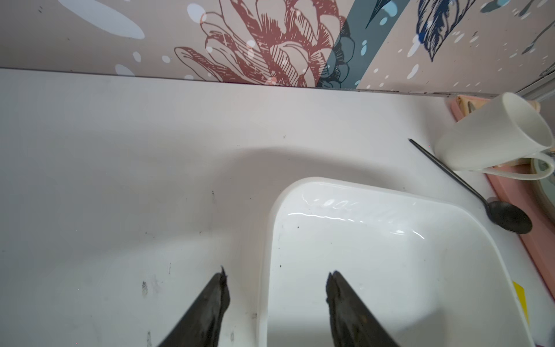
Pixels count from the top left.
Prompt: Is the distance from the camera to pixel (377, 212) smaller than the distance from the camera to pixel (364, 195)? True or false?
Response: false

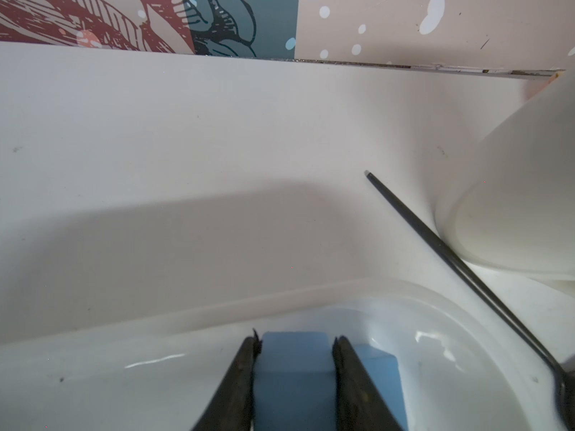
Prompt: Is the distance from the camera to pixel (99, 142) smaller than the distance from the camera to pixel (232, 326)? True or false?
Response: false

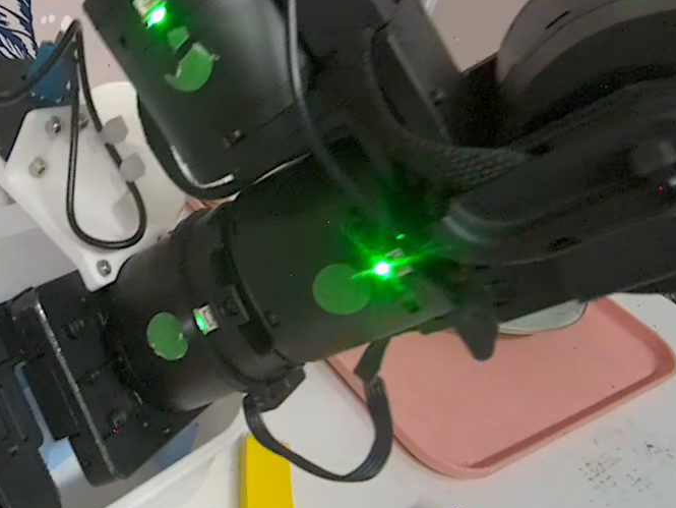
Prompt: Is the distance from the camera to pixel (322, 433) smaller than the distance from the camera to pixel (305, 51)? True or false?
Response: false

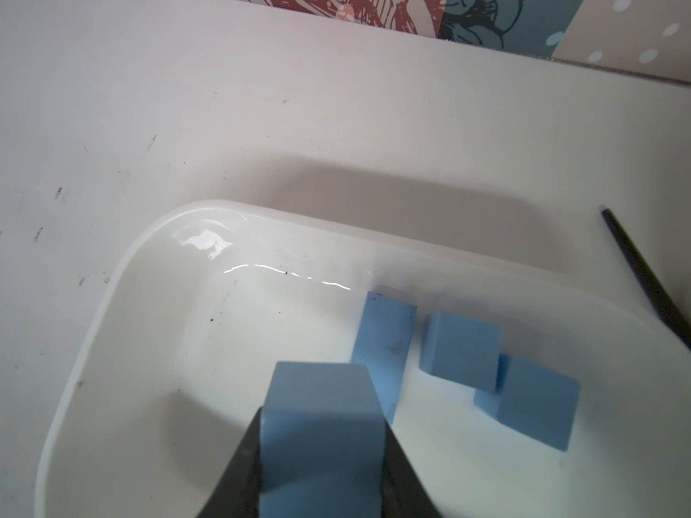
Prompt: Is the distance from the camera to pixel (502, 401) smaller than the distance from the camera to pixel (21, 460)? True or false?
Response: true

